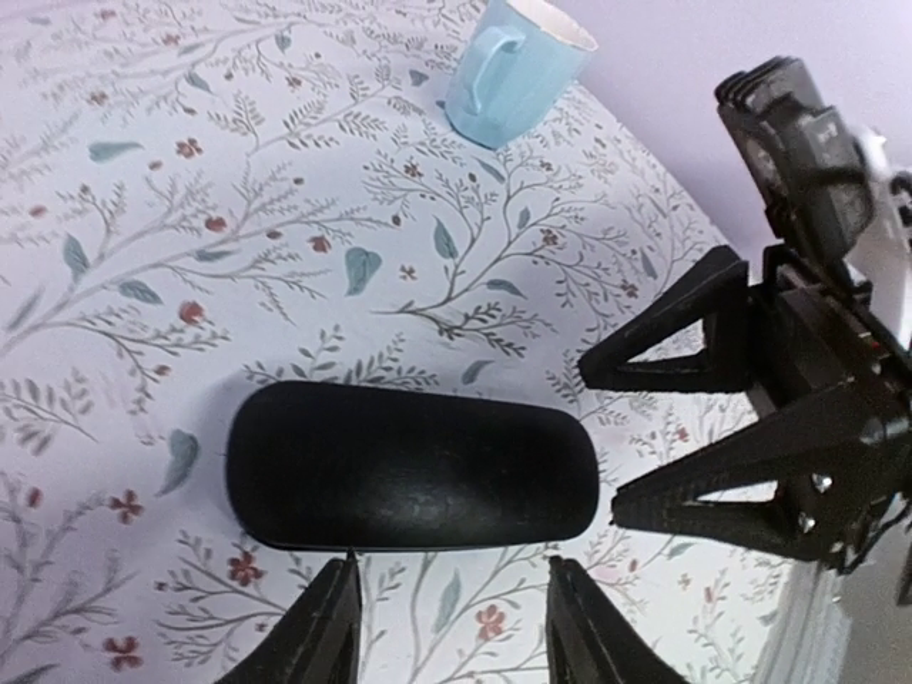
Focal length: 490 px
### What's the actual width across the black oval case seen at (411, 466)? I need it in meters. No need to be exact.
Around 0.06 meters, I'd say.

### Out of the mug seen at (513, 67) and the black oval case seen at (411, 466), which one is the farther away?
The mug is deeper.

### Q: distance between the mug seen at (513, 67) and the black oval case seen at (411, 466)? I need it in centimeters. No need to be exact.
Straight line: 25 centimeters.

